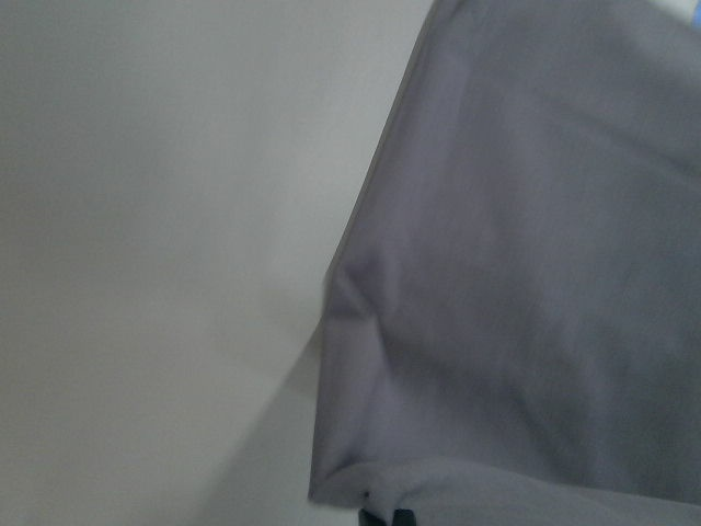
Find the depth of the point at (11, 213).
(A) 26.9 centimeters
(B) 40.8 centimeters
(A) 26.9 centimeters

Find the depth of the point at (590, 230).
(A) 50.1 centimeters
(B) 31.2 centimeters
(B) 31.2 centimeters

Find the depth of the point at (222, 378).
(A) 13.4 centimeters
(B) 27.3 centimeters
(B) 27.3 centimeters

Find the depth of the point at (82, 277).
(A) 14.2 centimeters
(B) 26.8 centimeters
(B) 26.8 centimeters

